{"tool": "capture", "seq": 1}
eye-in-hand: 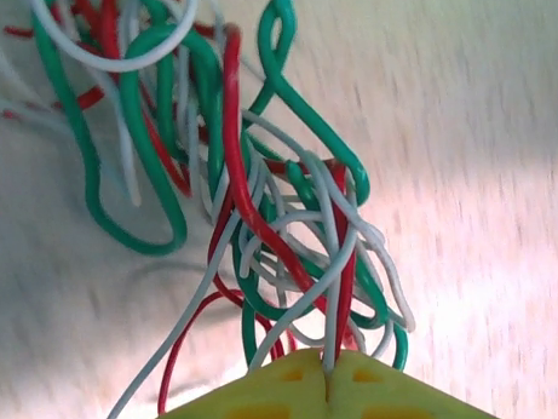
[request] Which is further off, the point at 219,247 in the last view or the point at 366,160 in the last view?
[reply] The point at 366,160 in the last view.
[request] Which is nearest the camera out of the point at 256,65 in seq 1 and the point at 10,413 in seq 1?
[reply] The point at 10,413 in seq 1.
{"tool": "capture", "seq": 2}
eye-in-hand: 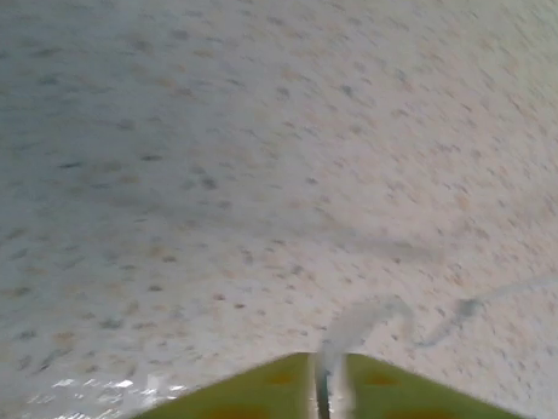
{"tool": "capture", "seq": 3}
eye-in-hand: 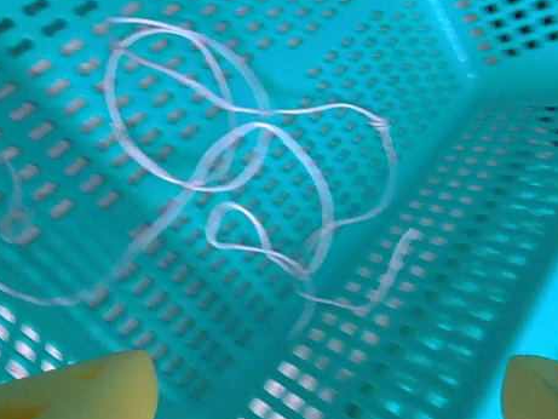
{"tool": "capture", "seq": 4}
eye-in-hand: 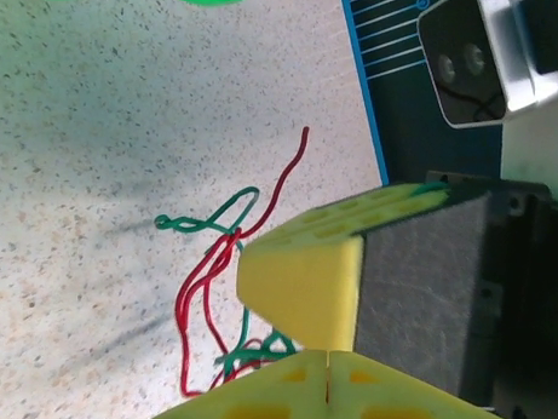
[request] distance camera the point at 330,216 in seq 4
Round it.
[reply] 15 cm.
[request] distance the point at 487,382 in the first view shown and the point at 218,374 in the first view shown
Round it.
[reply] 13 cm.
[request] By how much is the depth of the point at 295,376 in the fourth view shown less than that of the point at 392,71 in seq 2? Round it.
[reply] 11 cm.
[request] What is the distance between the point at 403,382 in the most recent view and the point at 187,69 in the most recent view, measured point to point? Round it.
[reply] 28 cm.
